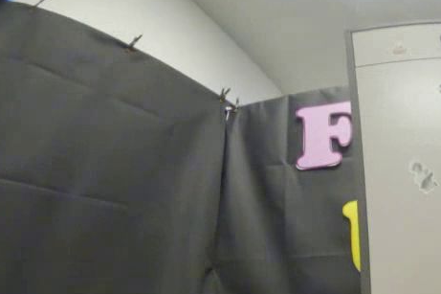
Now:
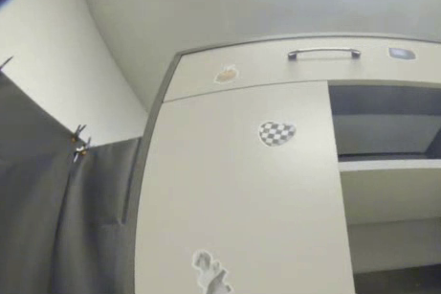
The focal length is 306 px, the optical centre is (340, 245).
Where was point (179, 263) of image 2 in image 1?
[400, 172]
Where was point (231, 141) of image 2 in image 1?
[421, 96]
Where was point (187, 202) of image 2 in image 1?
[400, 135]
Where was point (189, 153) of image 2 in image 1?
[393, 104]
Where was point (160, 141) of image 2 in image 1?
[364, 94]
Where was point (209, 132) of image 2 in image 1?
[404, 90]
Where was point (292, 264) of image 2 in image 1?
out of view
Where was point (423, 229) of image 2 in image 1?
out of view
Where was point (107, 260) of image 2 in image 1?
[276, 196]
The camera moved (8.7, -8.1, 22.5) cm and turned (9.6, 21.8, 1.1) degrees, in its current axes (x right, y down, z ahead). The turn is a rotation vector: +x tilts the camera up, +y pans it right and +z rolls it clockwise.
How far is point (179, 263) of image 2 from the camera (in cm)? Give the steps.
Same point in image 1: (400, 172)
Lens distortion: too large to triangulate
Depth by eye ≈ 32.4 cm
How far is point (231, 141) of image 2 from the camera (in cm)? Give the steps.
Same point in image 1: (421, 96)
Lens distortion: too large to triangulate
Depth by eye ≈ 37.6 cm
